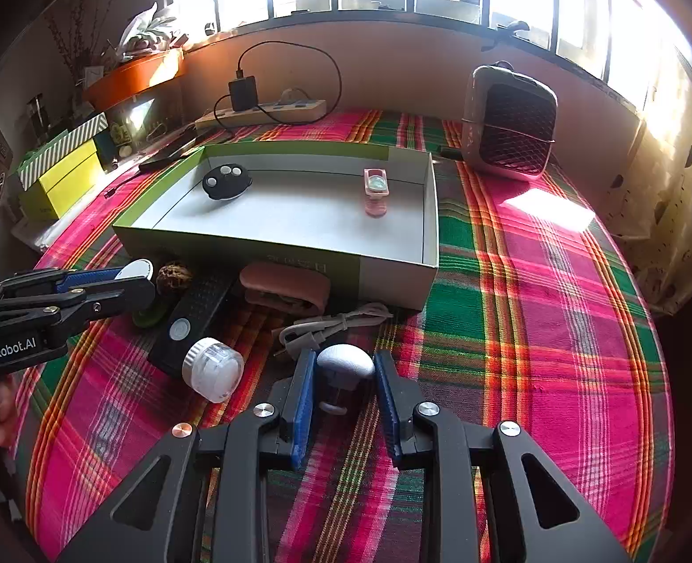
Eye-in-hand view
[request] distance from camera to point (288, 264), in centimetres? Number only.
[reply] 14.2
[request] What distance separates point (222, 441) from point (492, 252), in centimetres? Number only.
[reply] 20.2
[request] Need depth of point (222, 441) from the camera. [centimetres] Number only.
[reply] 6.6
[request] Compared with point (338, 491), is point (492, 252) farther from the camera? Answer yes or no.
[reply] Yes
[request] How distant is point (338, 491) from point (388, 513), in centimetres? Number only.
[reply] 2.4
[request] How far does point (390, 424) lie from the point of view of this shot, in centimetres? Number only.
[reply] 7.6
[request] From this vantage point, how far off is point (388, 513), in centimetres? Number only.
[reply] 8.2
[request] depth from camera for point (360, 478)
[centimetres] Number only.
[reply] 9.4
